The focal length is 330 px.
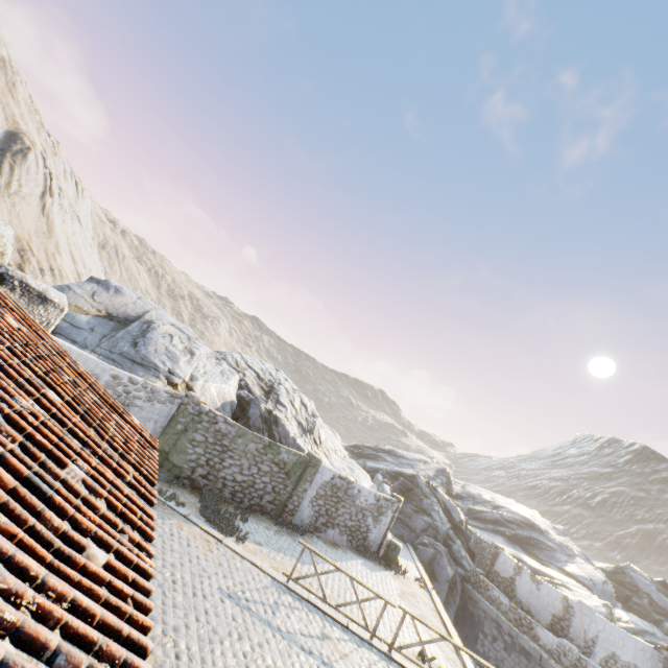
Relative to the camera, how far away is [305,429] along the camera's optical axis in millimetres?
23656

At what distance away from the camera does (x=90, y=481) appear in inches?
123

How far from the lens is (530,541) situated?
103 ft

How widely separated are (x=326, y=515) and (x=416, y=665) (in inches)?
283

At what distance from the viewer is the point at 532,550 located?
30562mm

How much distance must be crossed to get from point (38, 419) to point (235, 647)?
690 cm

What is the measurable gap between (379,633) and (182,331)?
650 inches

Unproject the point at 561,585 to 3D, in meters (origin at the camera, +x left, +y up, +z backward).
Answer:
(-16.37, -18.10, -24.08)

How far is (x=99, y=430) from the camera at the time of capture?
13.9ft

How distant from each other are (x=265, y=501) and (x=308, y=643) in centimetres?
693

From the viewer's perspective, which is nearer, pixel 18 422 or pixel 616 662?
pixel 18 422

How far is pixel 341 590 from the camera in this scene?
11984 millimetres

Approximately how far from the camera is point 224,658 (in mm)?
6590

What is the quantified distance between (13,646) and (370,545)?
1881 centimetres

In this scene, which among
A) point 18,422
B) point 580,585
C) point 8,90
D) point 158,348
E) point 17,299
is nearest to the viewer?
point 18,422

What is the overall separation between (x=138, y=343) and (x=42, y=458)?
1308 centimetres

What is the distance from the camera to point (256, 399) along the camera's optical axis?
1858 centimetres

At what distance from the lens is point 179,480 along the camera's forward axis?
13133 mm

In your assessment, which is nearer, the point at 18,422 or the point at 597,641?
the point at 18,422

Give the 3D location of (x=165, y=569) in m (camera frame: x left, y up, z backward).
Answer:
(4.08, -5.70, -8.09)

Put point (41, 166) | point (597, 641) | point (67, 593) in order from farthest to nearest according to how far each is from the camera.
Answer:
point (41, 166) → point (597, 641) → point (67, 593)

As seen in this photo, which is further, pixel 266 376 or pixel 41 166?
pixel 41 166

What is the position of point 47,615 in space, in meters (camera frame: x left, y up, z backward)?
(1.53, -1.50, -1.78)
